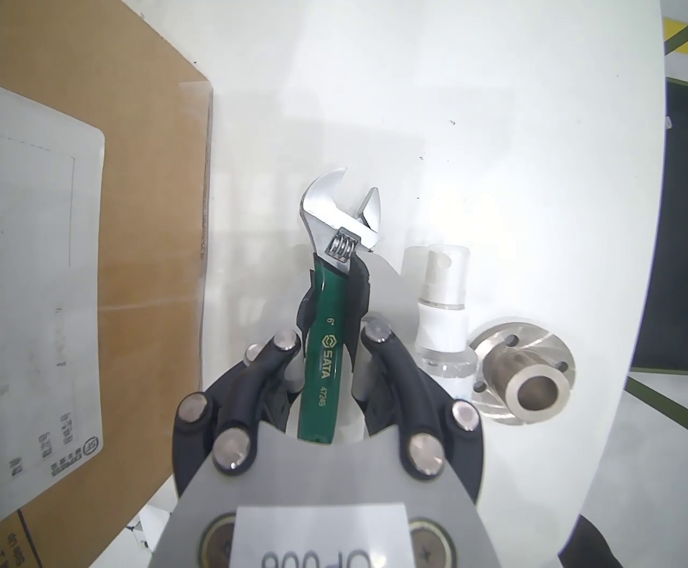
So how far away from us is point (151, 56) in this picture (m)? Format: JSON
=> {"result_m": 0.106}
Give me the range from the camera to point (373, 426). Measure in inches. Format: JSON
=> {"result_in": 3.2}
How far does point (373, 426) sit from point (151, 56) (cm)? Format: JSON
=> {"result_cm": 17.5}
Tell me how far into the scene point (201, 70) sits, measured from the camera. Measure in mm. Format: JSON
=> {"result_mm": 148}
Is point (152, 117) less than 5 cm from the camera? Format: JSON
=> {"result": false}
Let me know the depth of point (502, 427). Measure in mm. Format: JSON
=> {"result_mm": 141}
